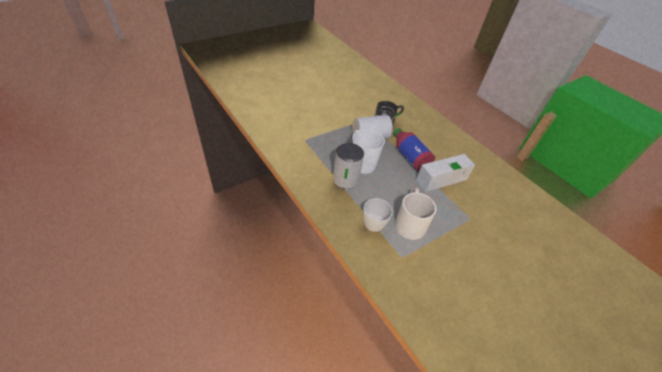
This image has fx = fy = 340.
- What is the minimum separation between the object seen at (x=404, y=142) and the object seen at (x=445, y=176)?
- 0.023 meters
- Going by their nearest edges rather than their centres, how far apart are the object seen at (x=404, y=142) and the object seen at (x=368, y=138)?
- 0.079 meters
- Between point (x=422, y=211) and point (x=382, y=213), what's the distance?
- 0.103 meters
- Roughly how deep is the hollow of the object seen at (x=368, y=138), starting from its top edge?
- 0.090 meters
